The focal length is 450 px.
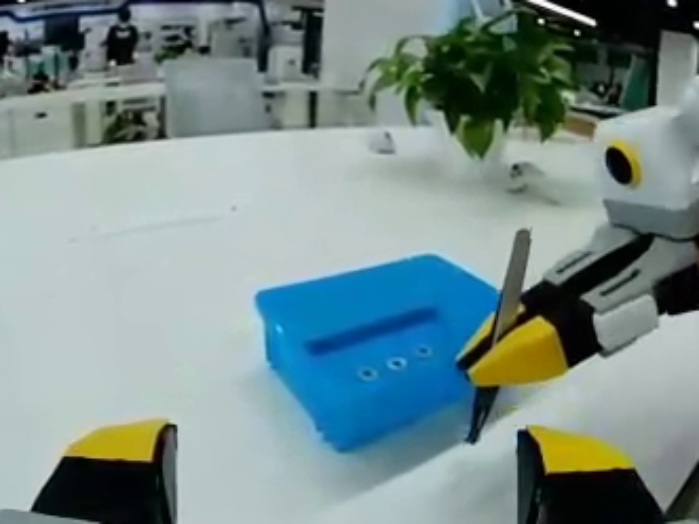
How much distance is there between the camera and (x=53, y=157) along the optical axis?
842mm

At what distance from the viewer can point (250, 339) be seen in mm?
345

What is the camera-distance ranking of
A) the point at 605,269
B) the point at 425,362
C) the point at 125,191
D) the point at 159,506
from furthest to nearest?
the point at 125,191 > the point at 425,362 > the point at 605,269 > the point at 159,506

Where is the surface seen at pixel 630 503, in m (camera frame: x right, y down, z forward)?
(0.056, 0.051, 0.067)

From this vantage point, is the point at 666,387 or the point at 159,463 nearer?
the point at 159,463

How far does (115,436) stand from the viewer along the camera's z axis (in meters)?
0.091

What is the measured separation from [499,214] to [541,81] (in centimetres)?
24.3

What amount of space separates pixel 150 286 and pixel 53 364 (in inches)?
5.45

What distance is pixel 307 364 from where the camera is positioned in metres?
0.247

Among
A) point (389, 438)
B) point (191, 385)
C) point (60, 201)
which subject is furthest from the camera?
point (60, 201)

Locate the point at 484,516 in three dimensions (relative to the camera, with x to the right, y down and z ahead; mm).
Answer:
(72, 140, 207)

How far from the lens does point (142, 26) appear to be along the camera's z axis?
4.062m

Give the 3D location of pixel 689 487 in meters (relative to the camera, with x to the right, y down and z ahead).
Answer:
(0.223, 0.158, 0.205)

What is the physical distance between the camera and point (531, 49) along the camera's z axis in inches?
25.94

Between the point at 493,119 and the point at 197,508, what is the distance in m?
0.697

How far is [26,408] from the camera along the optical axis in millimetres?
235

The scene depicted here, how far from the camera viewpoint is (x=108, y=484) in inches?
2.92

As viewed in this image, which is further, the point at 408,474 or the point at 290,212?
the point at 290,212

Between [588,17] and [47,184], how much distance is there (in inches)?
202.43

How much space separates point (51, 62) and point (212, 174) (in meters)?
4.706

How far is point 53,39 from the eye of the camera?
12.136 feet

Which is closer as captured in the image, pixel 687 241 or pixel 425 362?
pixel 687 241

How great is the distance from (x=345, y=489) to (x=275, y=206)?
1.517 ft
